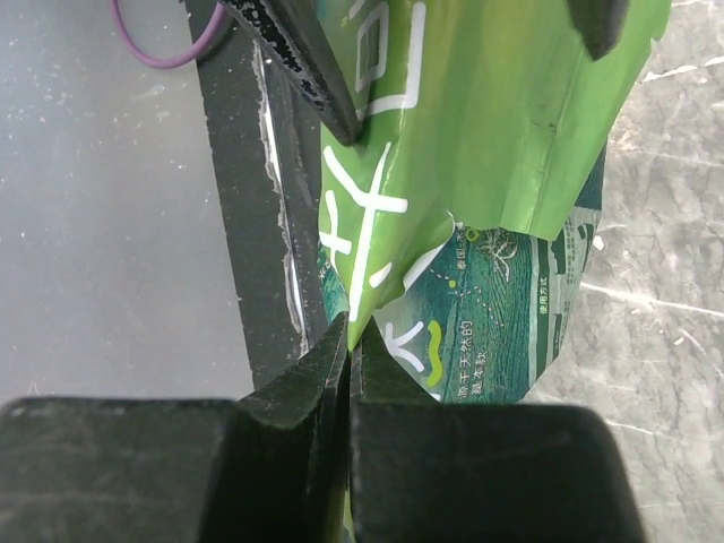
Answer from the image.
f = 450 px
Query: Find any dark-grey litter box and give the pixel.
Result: No dark-grey litter box in view, so I can't say.
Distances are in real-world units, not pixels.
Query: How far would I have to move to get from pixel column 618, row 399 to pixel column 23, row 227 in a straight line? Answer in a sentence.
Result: The direct distance between pixel column 618, row 399 and pixel column 23, row 227 works out to 52.1 cm.
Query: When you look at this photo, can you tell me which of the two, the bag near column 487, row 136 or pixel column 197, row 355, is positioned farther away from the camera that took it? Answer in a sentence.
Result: Of the bag near column 487, row 136 and pixel column 197, row 355, the one with the larger depth is pixel column 197, row 355.
